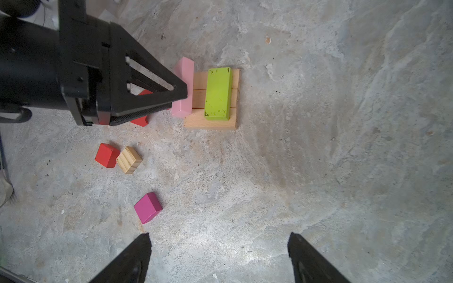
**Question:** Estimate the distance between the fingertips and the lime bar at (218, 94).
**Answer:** Approximately 0.16 m.

